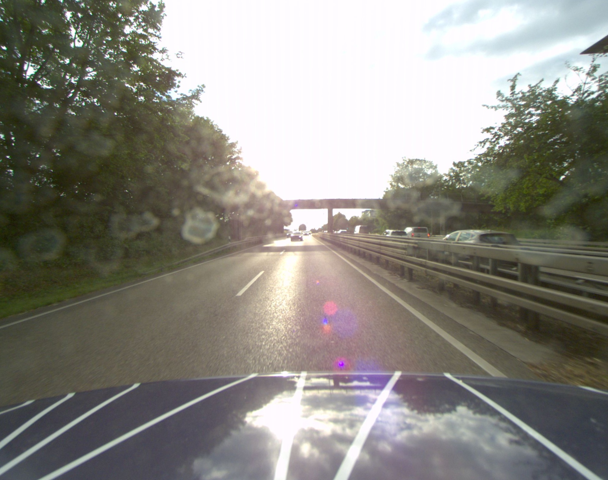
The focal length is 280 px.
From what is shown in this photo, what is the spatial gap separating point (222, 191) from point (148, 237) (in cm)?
1002

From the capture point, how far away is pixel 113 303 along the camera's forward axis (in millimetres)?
6866

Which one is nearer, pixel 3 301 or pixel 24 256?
pixel 3 301

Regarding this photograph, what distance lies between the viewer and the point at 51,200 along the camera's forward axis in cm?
1197

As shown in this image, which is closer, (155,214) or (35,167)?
(35,167)

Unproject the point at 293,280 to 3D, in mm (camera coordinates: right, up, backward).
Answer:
(-332, -1332, -9321)

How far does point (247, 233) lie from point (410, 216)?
28.5 meters

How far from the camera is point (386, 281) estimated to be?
867 cm

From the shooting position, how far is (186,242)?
23.5m

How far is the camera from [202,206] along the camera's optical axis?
28782mm

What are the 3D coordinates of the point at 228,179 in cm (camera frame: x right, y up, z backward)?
(-781, 629, -2862)

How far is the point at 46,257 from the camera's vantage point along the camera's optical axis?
35.5 feet

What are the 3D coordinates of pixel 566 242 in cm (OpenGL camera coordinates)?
(1656, -15, -1757)

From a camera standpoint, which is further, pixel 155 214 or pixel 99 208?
pixel 155 214

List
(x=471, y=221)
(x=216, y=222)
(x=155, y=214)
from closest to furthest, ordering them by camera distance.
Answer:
(x=155, y=214) → (x=216, y=222) → (x=471, y=221)

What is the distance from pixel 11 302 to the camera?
8.21 meters

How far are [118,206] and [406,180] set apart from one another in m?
45.5

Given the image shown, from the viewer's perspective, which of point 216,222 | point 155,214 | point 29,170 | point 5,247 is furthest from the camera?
point 216,222

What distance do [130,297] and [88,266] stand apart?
7.21 m

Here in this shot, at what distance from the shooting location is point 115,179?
16.0 m

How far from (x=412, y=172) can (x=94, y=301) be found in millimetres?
48933

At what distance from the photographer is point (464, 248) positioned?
6560 millimetres

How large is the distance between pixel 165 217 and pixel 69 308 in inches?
616
